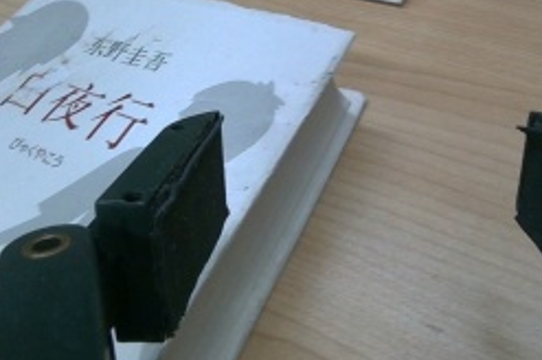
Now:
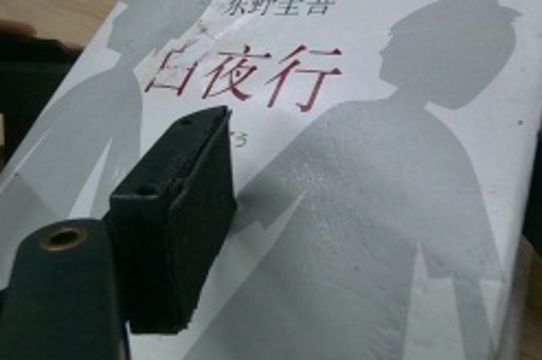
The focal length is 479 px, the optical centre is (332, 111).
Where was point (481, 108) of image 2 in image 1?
hidden
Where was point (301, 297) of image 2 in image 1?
hidden
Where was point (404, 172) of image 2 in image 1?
hidden
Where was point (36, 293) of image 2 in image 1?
on the gripper
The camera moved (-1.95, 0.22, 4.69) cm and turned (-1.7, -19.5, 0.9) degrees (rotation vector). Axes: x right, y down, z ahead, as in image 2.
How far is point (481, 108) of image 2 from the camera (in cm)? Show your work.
Match in image 1: hidden, so can't triangulate
Depth ≈ 9.0 cm
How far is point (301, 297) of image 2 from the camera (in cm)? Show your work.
Match in image 1: hidden, so can't triangulate
Depth ≈ 8.1 cm
